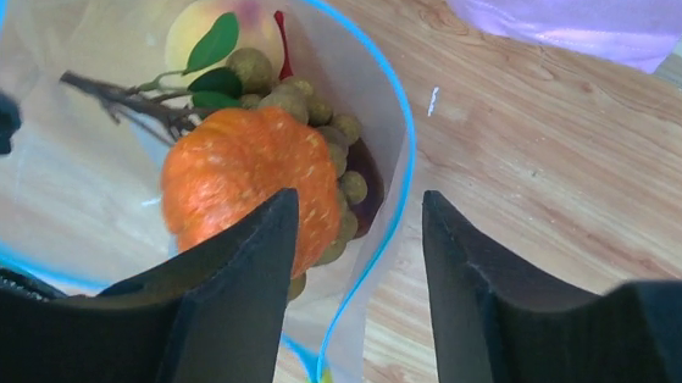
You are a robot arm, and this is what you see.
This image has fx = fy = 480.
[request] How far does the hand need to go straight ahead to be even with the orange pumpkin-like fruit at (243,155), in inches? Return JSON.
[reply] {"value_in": 1.4}
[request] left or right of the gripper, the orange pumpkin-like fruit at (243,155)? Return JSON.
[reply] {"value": "left"}
